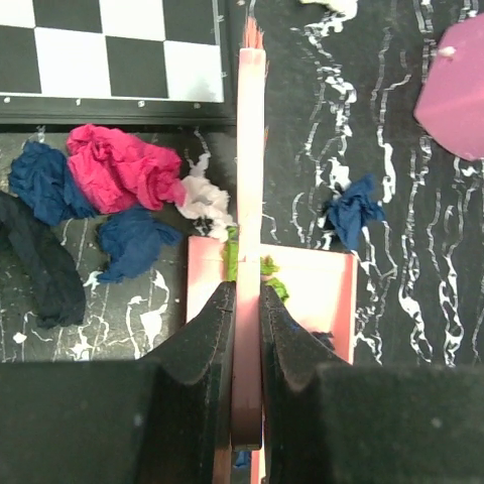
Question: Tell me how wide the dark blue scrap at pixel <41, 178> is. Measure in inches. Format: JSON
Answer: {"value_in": 1.2}

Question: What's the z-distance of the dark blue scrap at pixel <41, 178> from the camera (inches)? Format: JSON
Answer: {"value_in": 8.7}

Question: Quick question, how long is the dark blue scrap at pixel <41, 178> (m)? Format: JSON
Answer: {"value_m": 0.045}

